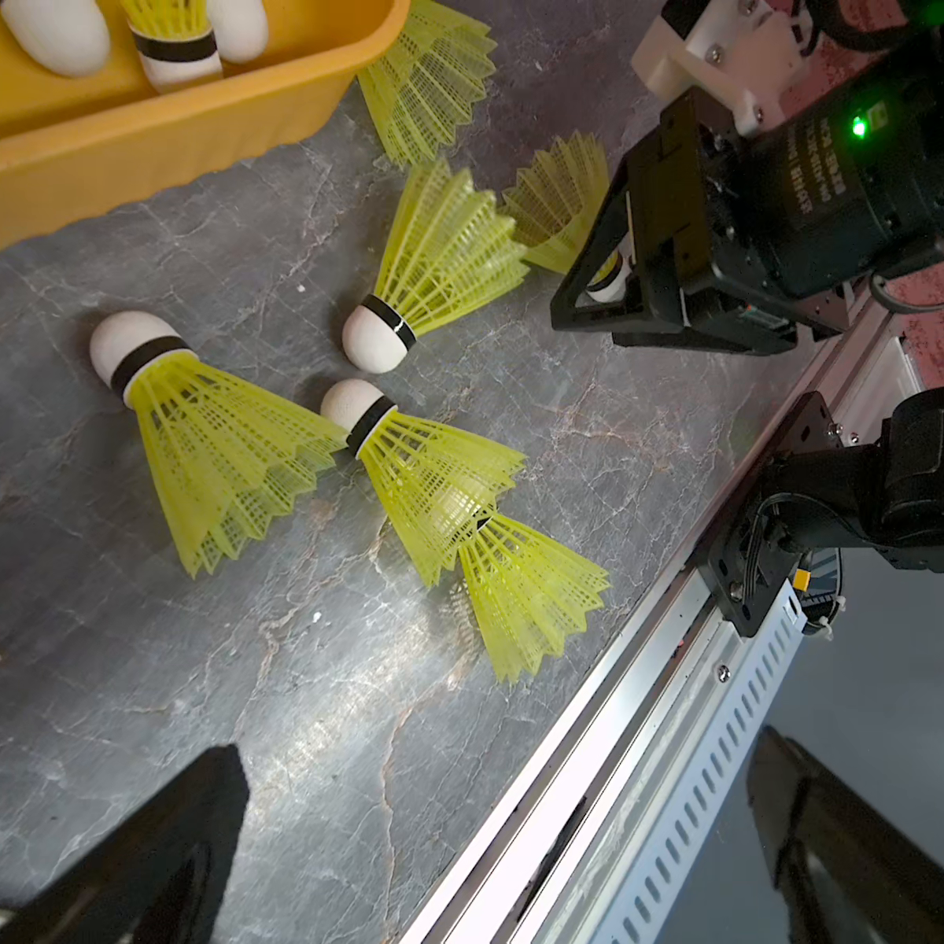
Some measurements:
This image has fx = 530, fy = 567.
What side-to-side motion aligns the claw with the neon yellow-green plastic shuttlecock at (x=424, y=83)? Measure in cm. 3.2 centimetres to the left.
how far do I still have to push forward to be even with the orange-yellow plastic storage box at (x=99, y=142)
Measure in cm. Roughly 9.0 centimetres.
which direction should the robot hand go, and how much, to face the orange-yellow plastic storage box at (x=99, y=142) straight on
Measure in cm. 10.0 centimetres to the left, 9.6 centimetres up.
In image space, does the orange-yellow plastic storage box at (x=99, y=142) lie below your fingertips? No.
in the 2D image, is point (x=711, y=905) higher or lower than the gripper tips Lower.
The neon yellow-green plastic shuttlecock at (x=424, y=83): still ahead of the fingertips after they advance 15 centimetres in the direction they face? Yes.
